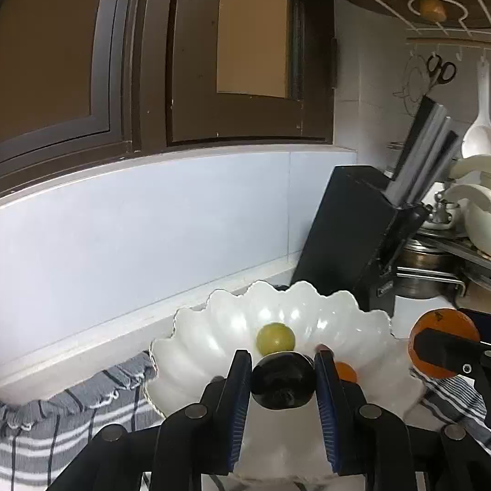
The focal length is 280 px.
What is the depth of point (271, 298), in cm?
39.5
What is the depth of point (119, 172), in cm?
26.5
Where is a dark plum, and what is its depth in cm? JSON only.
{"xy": [282, 381], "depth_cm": 11.3}
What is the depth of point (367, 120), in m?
0.494
